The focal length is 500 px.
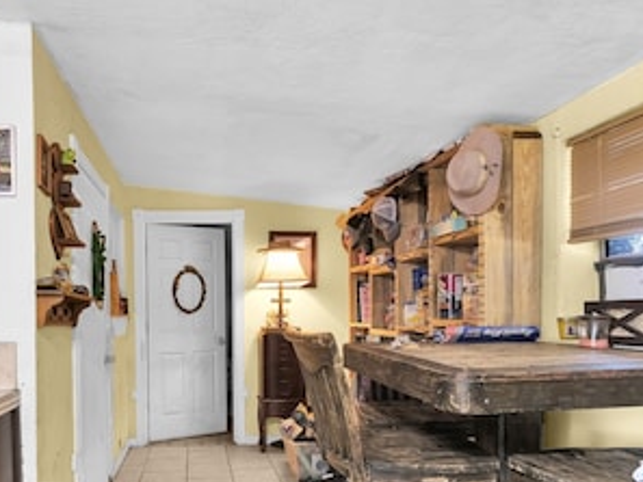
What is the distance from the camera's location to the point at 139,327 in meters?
4.08

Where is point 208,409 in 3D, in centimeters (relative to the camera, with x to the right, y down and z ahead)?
(-110, 162, 450)

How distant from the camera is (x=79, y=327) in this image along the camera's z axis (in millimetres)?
2355

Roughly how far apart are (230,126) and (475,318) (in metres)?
1.64

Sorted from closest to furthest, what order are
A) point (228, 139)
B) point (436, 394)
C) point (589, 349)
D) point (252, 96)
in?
point (436, 394) < point (589, 349) < point (252, 96) < point (228, 139)

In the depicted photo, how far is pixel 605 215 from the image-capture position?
2.40 meters

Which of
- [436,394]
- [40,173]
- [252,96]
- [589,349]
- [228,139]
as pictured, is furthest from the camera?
[228,139]

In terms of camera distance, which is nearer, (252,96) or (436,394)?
(436,394)

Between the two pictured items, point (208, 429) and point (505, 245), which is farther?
point (208, 429)

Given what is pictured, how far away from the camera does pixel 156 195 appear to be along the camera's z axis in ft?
13.7

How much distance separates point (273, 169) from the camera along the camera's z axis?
3.66 m

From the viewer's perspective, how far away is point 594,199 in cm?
247

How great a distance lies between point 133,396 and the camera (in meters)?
3.93

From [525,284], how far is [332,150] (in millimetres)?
1333

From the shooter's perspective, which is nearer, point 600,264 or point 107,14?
point 107,14

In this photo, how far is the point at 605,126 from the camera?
2465 mm

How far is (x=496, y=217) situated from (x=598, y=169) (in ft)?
1.37

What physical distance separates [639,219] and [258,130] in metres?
1.77

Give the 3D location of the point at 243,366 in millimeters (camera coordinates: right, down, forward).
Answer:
(-725, 1121, 4282)

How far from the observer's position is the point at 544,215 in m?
2.69

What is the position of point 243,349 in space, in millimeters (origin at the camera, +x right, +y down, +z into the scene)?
(-730, 971, 4314)

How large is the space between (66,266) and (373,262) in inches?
95.7

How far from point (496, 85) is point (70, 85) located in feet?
6.14
